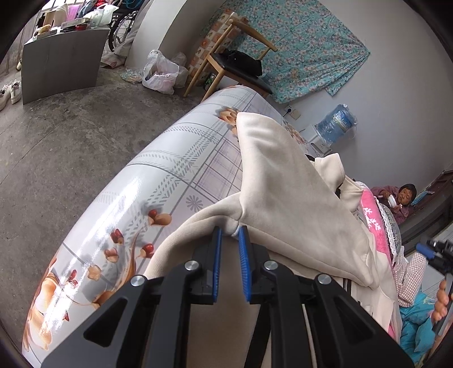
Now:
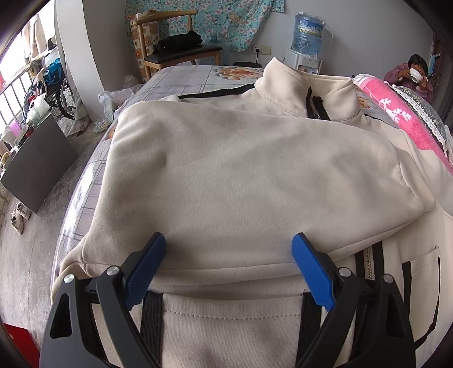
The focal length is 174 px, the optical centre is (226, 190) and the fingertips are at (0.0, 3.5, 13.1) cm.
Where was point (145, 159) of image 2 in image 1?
[274, 167]
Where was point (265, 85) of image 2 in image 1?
[323, 166]
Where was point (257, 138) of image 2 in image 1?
[318, 195]
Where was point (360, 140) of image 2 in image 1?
[355, 229]
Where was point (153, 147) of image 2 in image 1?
[277, 162]
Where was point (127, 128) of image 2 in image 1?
[261, 132]
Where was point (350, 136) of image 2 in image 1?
[351, 224]
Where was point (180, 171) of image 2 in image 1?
[288, 190]
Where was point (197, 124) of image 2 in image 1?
[298, 164]
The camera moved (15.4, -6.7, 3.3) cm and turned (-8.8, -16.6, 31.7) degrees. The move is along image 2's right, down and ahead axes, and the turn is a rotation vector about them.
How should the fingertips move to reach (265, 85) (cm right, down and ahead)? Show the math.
In image 1: (323, 166)
Lens distortion: too large to triangulate
Estimated depth: about 20.9 cm
Right of the camera: about 5.5 cm
Down from the camera: about -14.8 cm
Offset = (right, down, depth) - fingertips = (5.5, -14.8, 20.9) - (0.0, 3.5, 13.1) = (5.5, -18.3, 7.8) cm
Would closing now pinch that exact spot? no
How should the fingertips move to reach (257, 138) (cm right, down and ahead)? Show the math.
In image 1: (318, 195)
Lens distortion: too large to triangulate
Estimated depth: about 15.5 cm
Right of the camera: about 2.9 cm
Down from the camera: about -4.9 cm
Offset = (right, down, depth) - fingertips = (2.9, -4.9, 15.5) - (0.0, 3.5, 13.1) = (2.9, -8.4, 2.4) cm
Would closing now pinch that exact spot? no
